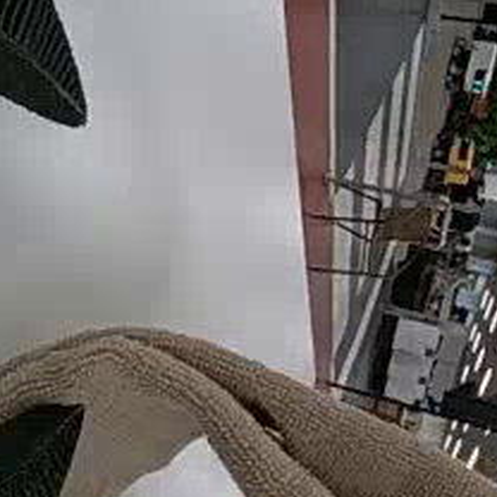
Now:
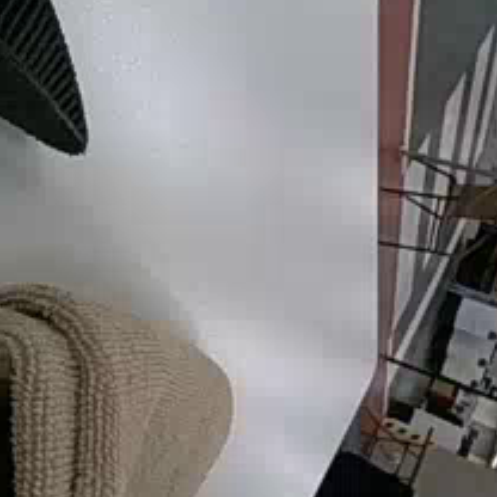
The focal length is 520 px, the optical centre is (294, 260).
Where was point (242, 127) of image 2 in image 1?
[149, 138]
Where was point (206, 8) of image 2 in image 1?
[105, 28]
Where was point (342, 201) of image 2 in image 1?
[257, 212]
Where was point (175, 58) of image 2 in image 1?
hidden
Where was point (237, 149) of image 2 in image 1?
[146, 158]
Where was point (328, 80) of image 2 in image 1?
[231, 97]
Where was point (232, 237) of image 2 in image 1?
[147, 243]
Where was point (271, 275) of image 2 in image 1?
[190, 282]
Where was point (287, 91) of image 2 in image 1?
[192, 107]
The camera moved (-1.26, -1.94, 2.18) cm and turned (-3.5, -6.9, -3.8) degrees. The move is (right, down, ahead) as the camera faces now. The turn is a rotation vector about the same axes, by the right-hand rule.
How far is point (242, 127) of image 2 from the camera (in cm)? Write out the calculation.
Match in image 1: (149, 138)
Lens distortion: small
With the camera's turn undone = (149, 138) rotated by (3.5, 6.9, 3.8) degrees = (222, 100)
Disparity in y = 100 - 127 = -27 px
Pixels from centre = 100 - 260 = -160 px
Depth = (focal length * move down - pixels from centre * move ahead) / disparity = (520 * (-1.94) - (-160) * 2.18) / (-27) = (-1008.8 - (-348.8)) / (-27) = -660 / (-27) = 24.4 cm
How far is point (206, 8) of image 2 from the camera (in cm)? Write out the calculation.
Match in image 1: (105, 28)
Lens distortion: small
With the camera's turn undone = (105, 28) rotated by (3.5, 6.9, 3.8) degrees = (185, -12)
Disparity in x = 185 - 206 = -21 px
Pixels from centre = 185 - 294 = -109 px
Depth = (focal length * move right - pixels from centre * move ahead) / disparity = (520 * (-1.26) - (-109) * 2.18) / (-21) = (-655.2 - (-237.62)) / (-21) = -417.58 / (-21) = 19.9 cm
